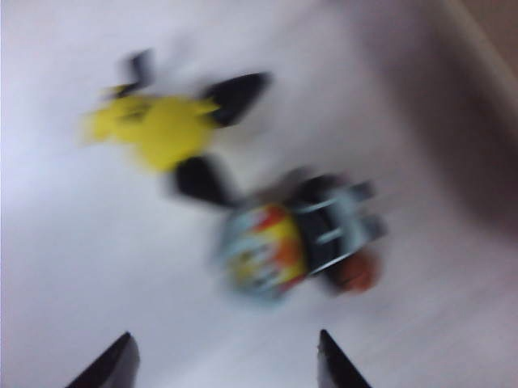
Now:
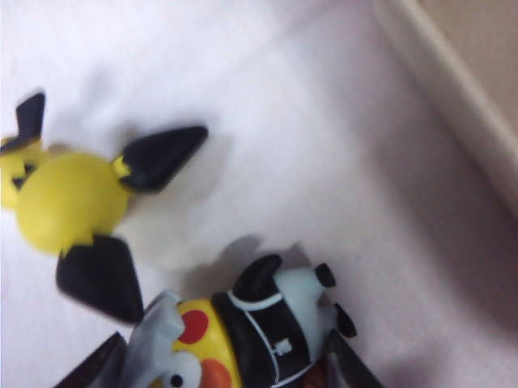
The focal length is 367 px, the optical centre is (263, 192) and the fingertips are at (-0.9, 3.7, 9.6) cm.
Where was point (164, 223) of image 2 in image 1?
[236, 153]
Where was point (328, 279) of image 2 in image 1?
[367, 192]
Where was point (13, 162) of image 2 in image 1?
[131, 102]
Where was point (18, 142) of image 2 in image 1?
[132, 88]
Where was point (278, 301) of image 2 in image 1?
[332, 203]
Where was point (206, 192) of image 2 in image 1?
[267, 128]
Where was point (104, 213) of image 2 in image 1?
[200, 140]
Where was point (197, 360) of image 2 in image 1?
[278, 236]
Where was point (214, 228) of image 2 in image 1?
[275, 156]
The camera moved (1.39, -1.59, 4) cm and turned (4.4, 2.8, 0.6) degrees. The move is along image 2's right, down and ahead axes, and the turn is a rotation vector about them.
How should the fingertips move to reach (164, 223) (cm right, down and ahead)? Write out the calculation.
Match in image 1: (236, 153)
Lens distortion: small
Corrected for the turn = (236, 153) rotated by (-4.4, -2.8, -0.6) degrees = (218, 182)
Shift in x = 218 - 164 = 54 px
Pixels from centre = 218 - 263 = -45 px
Depth = (focal length · move right - pixels from centre · move ahead) / shift = (367 · 1.39 - (-45) · 4) / 54 = (510.13 - (-180)) / 54 = 690.13 / 54 = 12.8 cm
Right of the camera = (x - centre x) · depth / focal length = (164 - 263) · 12.8 / 367 = -3.5 cm
Down from the camera = (y - centre y) · depth / focal length = (223 - 192) · 12.8 / 367 = 1.1 cm
From the fingertips = (right, down, depth) - fingertips = (-3.5, 1.1, 12.8) - (-0.9, 3.7, 9.6) = (-2.6, -2.6, 3.2) cm
Would closing now pinch that exact spot? no
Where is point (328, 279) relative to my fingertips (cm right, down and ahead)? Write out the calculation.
Match in image 1: (367, 192)
Lens distortion: small
Corrected for the turn = (367, 192) rotated by (-4.4, -2.8, -0.6) degrees = (348, 219)
Shift in y = 219 - 279 = -60 px
Pixels from centre = 219 - 192 = 27 px
Depth = (focal length · move down - pixels from centre · move ahead) / shift = (367 · (-1.59) - 27 · 4) / (-60) = (-583.53 - 108) / (-60) = -691.53 / (-60) = 11.5 cm
Right of the camera = (x - centre x) · depth / focal length = (328 - 263) · 11.5 / 367 = 2.0 cm
Down from the camera = (y - centre y) · depth / focal length = (279 - 192) · 11.5 / 367 = 2.7 cm
From the fingertips = (right, down, depth) - fingertips = (2.0, 2.7, 11.5) - (-0.9, 3.7, 9.6) = (2.9, -1.0, 1.9) cm
Would closing now pinch that exact spot? no
